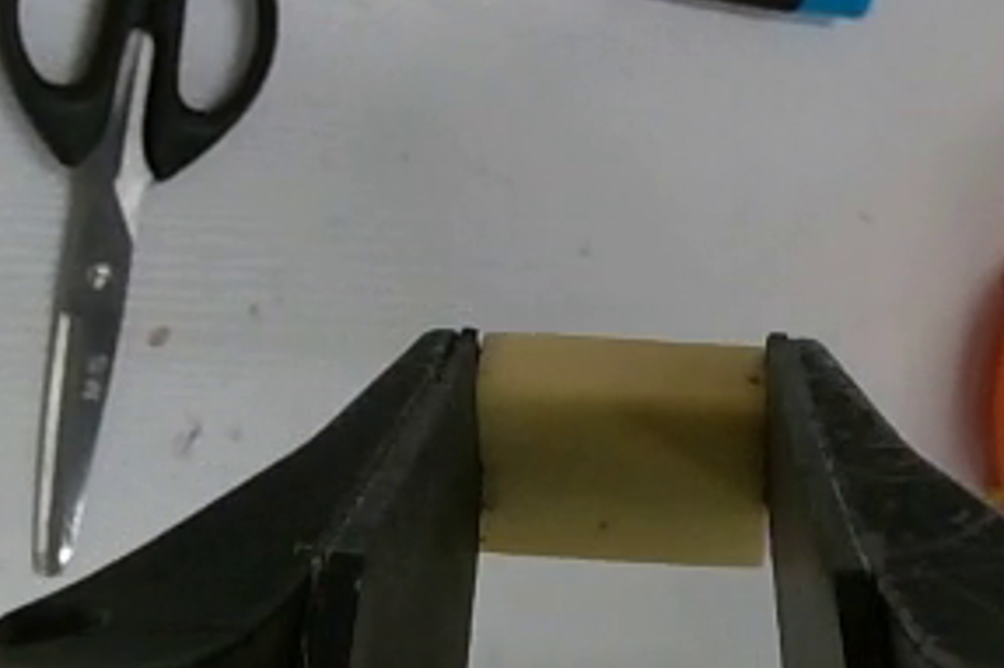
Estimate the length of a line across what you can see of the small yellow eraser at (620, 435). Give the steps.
True span ≈ 2.4 cm
Endpoints: (620, 340), (620, 561)
Span in pixels = 561 - 340 = 221 px
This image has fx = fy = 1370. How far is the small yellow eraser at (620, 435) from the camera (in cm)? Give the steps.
Distance = focal length × true span / span in pixels = 1370 × 2.4 / 221 = 14.9 cm
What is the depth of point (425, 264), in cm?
37.7
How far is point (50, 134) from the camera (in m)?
0.31
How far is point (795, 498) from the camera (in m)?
0.12
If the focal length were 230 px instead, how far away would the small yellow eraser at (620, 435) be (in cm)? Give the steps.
Distance = focal length × true span / span in pixels = 230 × 2.4 / 221 = 2.5 cm
